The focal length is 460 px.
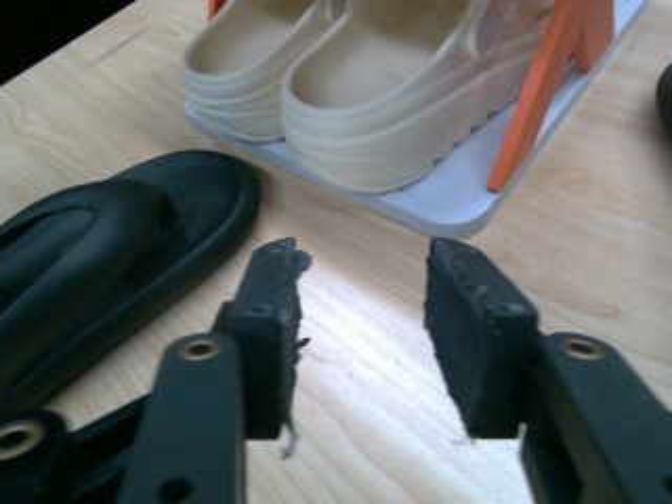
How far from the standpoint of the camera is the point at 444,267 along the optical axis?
0.311ft

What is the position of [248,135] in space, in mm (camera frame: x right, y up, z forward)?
(-54, 73, 283)

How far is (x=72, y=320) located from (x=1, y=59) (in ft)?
2.804

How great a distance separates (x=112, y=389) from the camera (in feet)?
0.730

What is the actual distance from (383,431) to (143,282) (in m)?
0.136

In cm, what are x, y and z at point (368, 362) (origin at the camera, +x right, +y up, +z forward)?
(1.4, -4.9, 20.4)

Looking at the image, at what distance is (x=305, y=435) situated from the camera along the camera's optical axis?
19.1cm

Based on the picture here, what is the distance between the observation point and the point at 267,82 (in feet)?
0.852

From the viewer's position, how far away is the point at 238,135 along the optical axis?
285mm

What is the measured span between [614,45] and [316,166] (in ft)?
0.684

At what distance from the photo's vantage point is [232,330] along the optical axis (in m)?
0.075

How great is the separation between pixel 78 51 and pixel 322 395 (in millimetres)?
456

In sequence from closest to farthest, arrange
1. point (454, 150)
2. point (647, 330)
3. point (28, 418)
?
point (28, 418) → point (647, 330) → point (454, 150)

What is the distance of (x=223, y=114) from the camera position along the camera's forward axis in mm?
272

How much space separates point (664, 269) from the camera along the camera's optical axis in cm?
20.1

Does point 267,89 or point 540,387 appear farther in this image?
point 267,89

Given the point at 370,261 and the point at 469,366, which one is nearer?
the point at 469,366

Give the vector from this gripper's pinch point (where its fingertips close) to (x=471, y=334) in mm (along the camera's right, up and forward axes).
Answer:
(17, -6, -32)

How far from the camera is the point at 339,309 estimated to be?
223 millimetres

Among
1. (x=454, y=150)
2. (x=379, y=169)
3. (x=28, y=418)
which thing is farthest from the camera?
(x=454, y=150)

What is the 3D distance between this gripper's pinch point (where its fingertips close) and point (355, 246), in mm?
131

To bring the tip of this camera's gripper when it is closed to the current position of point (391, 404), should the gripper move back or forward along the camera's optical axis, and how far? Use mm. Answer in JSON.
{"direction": "forward", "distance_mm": 79}

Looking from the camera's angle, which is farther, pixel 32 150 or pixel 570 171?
pixel 32 150

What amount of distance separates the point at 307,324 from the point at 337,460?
0.064 meters

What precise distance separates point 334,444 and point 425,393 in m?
0.043

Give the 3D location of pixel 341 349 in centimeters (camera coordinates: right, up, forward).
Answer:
(0.2, -4.5, 21.0)

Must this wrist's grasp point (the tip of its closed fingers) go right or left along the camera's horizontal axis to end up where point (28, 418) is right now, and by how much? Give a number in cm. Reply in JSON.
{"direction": "left", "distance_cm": 4.7}
